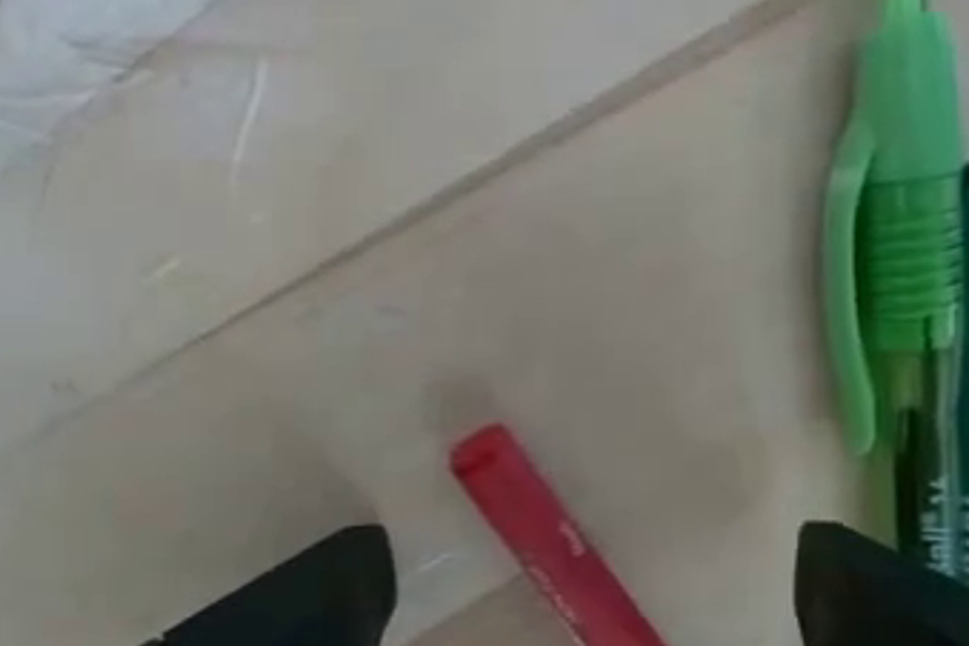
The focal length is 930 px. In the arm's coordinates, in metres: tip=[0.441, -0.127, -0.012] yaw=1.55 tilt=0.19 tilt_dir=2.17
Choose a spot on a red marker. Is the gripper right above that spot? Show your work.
Red marker: at (521, 510)
Going straight down, the gripper lands at: (592, 569)
Gap right in the image ~ -0.010 m
Gap up in the image ~ 0.013 m
Image right, in the arm's axes = (cos(yaw), sin(yaw)) = (cos(1.55), sin(1.55)) = (0.021, 1.000)
Image up, in the arm's axes = (-sin(yaw), cos(yaw)) = (-1.000, 0.021)
Move = gap right * image right + gap up * image up = -0.010 * (0.021, 1.000) + 0.013 * (-1.000, 0.021) = (-0.013, -0.010) m
Goal = tip + move = (0.441, -0.127) + (-0.013, -0.010) = (0.428, -0.137) m
Distance to move = sqrt((-0.013)**2 + (-0.010)**2) = 0.016 m
Lined up (within 0.02 m)? 0.016 < 0.02, so yes
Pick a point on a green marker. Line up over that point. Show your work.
Green marker: at (896, 172)
Going straight down, the gripper lands at: (592, 569)
Gap right in the image ~ 0.026 m
Gap up in the image ~ 0.045 m
Image right, in the arm's axes = (cos(yaw), sin(yaw)) = (cos(1.55), sin(1.55)) = (0.021, 1.000)
Image up, in the arm's axes = (-sin(yaw), cos(yaw)) = (-1.000, 0.021)
Move = gap right * image right + gap up * image up = 0.026 * (0.021, 1.000) + 0.045 * (-1.000, 0.021) = (-0.044, 0.027) m
Goal = tip + move = (0.441, -0.127) + (-0.044, 0.027) = (0.397, -0.100) m
Distance to move = sqrt((-0.044)**2 + 0.027**2) = 0.052 m
Lined up before the move (within 0.02 m)? 0.052 >= 0.02, so no
